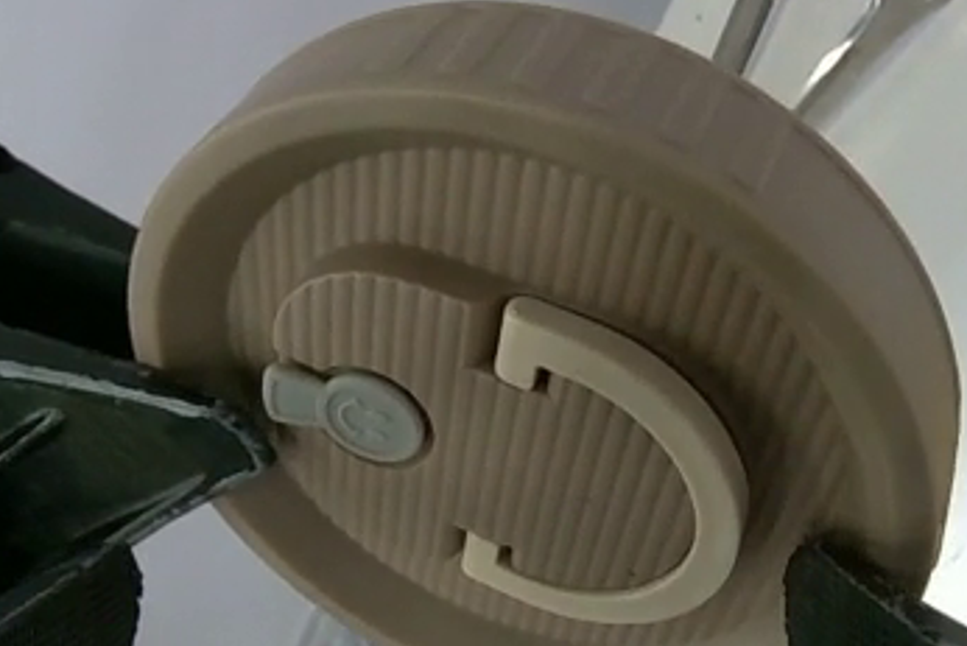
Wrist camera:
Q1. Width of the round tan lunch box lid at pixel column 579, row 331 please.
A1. 9.5 centimetres.

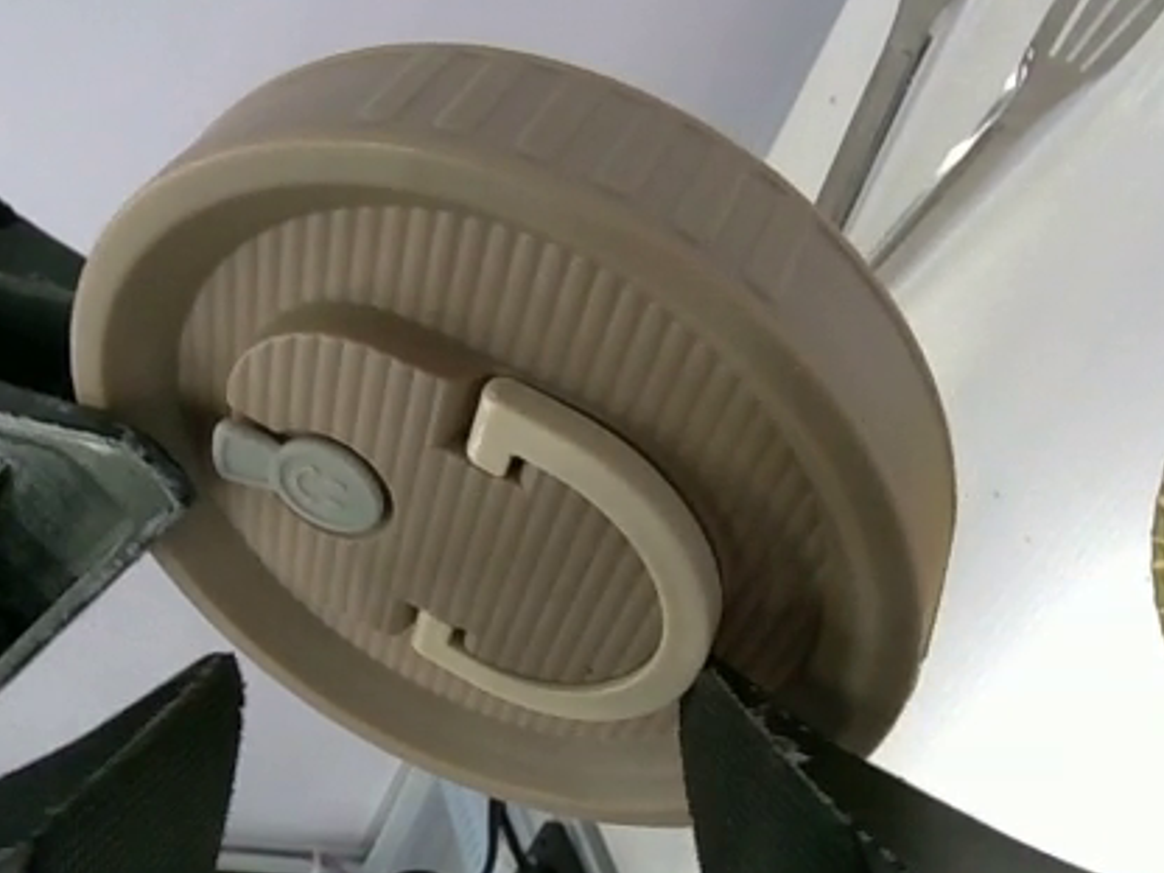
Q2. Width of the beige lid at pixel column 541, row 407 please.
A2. 10.1 centimetres.

